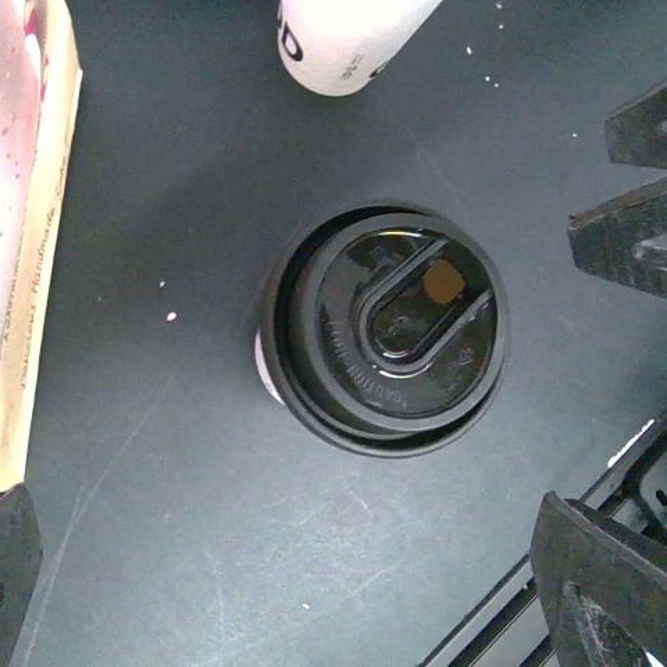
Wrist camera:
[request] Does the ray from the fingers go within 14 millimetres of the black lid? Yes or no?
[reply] No.
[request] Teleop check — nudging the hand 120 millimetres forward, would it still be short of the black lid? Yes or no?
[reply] No.
